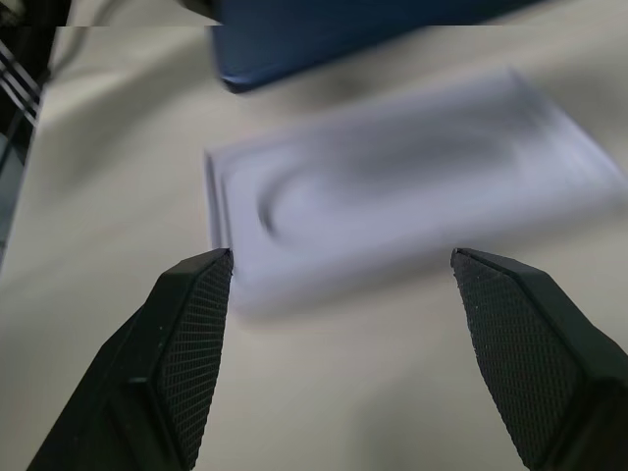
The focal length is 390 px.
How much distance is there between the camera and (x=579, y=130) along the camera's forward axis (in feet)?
0.687

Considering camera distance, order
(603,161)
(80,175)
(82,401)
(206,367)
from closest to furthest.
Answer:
(82,401)
(206,367)
(603,161)
(80,175)

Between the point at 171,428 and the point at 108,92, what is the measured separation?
13.61 inches

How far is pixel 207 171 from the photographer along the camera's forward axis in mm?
242

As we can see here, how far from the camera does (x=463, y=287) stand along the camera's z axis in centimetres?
9.8

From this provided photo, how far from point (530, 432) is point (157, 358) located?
2.55 inches

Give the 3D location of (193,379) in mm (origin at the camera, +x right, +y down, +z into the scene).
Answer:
(-21, 26, 70)

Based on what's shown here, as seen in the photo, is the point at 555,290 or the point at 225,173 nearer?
the point at 555,290

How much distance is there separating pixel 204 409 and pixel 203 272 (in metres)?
0.027

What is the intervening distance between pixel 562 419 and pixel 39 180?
13.09 inches

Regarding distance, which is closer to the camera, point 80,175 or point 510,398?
point 510,398

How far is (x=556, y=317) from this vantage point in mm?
65

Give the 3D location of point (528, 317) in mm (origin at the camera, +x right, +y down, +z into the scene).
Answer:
(39, 15, 69)

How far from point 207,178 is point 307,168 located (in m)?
0.063

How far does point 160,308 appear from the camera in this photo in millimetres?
67

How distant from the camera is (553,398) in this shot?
0.062m

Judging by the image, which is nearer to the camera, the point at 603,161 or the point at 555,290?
the point at 555,290

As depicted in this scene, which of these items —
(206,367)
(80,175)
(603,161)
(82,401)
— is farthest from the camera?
(80,175)

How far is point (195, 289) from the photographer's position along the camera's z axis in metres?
0.073

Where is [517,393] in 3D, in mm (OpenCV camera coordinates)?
(39, 30, 72)

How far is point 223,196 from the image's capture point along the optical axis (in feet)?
0.741

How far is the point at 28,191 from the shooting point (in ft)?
0.909
